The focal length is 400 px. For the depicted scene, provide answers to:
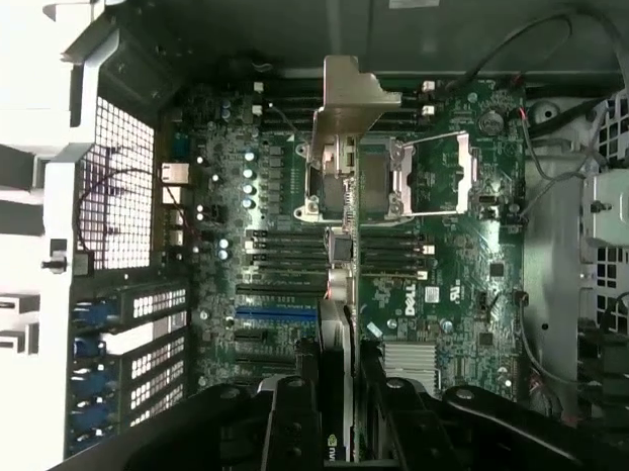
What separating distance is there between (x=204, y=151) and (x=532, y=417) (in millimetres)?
329

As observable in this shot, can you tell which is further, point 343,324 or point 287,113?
point 287,113

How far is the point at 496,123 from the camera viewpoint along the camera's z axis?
32.8 centimetres

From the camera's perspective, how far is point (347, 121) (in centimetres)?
12.8

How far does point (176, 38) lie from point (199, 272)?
18.8cm

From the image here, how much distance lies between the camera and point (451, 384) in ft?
1.077

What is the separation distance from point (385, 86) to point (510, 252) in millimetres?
175

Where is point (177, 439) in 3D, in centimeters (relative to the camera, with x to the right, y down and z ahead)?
(-2.9, 4.3, 8.3)

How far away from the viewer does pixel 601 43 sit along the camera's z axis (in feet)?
0.903

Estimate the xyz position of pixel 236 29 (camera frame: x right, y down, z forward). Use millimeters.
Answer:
(-56, -146, 282)

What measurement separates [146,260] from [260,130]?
14.6 centimetres

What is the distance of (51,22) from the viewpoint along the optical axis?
1.314 feet

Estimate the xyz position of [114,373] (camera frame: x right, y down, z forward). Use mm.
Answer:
(-125, 87, 248)

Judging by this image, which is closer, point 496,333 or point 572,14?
point 572,14

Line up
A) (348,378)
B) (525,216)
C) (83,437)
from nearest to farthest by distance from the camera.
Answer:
1. (348,378)
2. (83,437)
3. (525,216)

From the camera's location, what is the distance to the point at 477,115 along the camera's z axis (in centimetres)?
33.5

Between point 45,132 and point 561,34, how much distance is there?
45.8 cm

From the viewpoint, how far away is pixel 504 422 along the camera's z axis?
0.088m

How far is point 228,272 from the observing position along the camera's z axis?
35.2 cm

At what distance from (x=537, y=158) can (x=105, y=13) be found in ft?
1.112

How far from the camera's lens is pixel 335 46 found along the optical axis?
0.301m

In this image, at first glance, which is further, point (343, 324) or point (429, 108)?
point (429, 108)

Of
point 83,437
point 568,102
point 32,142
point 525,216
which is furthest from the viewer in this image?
point 32,142
